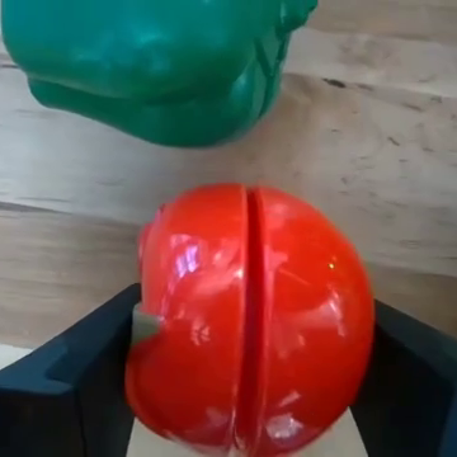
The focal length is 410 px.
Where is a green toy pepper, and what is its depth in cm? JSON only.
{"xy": [163, 67], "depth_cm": 6.4}
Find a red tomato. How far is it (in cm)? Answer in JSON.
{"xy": [244, 375], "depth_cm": 7.3}
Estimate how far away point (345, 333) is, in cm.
7.3
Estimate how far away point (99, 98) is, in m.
0.075
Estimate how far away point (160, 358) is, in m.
0.074
